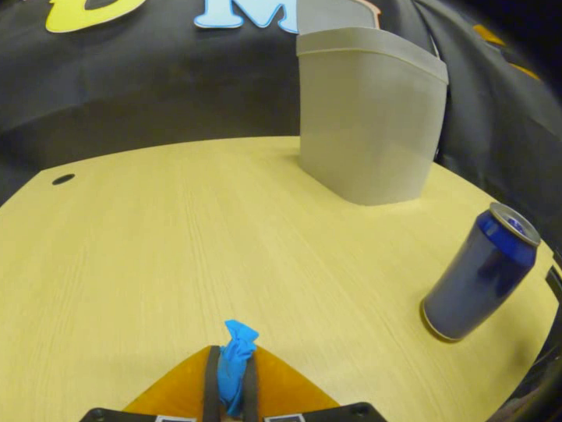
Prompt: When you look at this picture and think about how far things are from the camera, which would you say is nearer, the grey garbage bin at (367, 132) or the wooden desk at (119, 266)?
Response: The wooden desk

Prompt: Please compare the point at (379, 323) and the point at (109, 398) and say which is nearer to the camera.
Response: The point at (109, 398)

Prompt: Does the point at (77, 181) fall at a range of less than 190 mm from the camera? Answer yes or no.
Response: No

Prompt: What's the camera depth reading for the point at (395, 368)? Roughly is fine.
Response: Approximately 135 mm

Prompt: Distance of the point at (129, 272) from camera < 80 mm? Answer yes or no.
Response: No

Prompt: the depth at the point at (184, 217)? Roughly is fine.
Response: Approximately 295 mm

